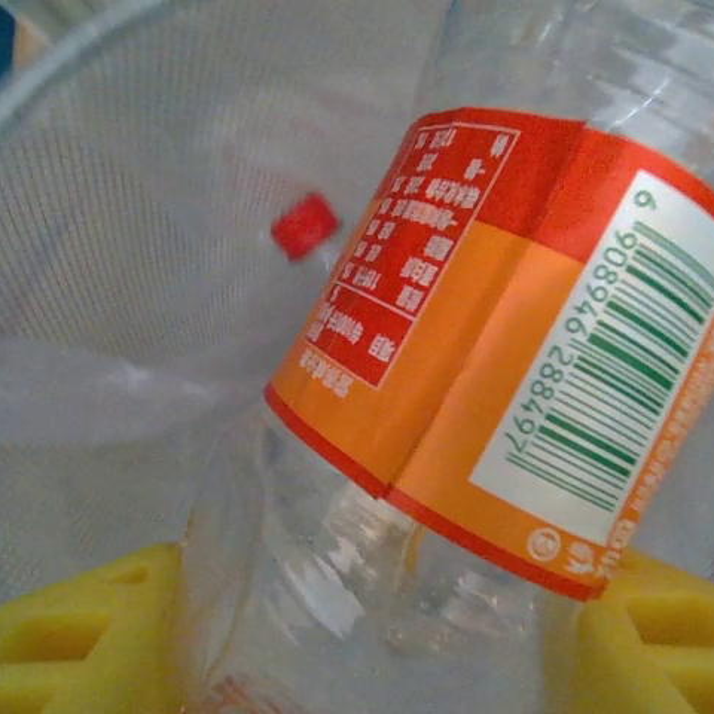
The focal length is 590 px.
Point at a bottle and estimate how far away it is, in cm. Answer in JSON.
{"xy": [583, 204], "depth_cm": 6.1}
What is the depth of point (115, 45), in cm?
16.6
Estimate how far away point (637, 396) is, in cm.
6.4
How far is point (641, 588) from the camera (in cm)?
6.6
